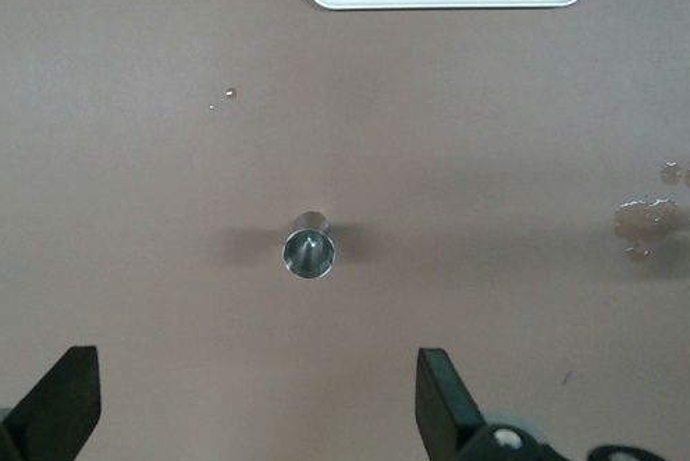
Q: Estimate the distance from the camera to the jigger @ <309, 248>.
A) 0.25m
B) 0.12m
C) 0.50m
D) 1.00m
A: C)
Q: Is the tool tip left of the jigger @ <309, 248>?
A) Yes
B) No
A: A)
